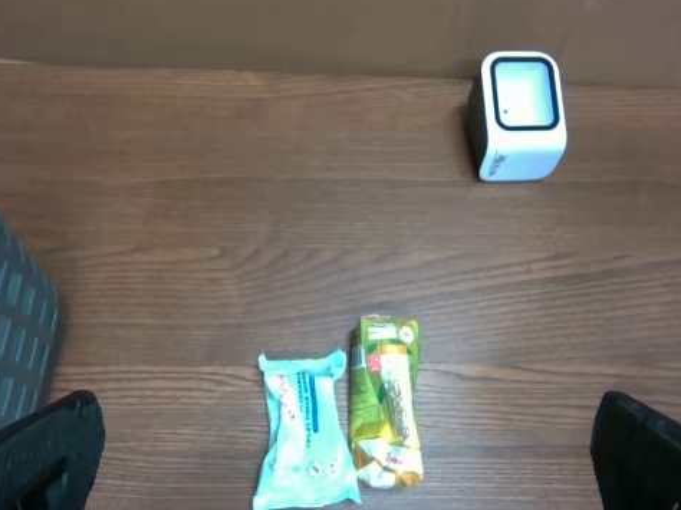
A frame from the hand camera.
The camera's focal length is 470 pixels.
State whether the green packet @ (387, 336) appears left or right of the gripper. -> right
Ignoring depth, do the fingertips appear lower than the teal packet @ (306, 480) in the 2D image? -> no
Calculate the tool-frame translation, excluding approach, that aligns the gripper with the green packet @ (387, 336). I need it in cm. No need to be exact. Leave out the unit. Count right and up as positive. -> (4, -17)
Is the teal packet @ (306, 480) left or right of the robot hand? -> left
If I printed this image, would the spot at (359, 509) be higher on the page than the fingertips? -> no
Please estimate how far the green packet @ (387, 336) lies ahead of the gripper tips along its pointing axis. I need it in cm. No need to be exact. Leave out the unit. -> 26
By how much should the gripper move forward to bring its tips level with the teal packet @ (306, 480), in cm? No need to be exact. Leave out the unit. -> 18
